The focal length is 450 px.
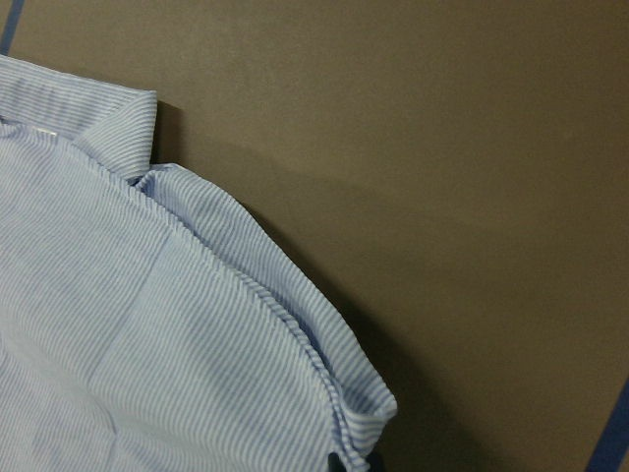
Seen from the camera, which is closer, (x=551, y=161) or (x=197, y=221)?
(x=551, y=161)

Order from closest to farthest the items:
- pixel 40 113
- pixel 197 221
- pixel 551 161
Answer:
1. pixel 551 161
2. pixel 197 221
3. pixel 40 113

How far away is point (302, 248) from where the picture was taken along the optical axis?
0.208 m

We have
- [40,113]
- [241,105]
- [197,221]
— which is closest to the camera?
[197,221]

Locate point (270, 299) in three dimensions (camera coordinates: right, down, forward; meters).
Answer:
(-0.018, 0.025, 0.177)

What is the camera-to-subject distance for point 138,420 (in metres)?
0.188

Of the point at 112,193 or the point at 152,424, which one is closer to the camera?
the point at 152,424

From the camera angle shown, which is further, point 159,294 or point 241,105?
point 241,105

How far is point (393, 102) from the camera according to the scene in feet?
0.657

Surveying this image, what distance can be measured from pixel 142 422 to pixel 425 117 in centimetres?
17.4

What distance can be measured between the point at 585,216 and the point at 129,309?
0.624 ft

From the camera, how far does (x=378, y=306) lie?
19.6 cm

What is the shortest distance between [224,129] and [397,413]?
15.4cm

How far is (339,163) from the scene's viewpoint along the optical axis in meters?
0.206

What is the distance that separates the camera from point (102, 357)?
19.6 cm

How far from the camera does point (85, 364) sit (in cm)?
19.8

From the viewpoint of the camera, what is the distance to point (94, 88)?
0.236 m

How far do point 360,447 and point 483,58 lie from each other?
0.513 ft

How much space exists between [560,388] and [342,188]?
0.387 ft

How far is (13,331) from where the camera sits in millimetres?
219

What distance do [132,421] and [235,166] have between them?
12.2cm

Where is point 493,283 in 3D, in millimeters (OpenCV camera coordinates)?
(71, 20, 181)

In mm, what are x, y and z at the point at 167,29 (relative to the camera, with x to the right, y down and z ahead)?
(-80, -111, 244)
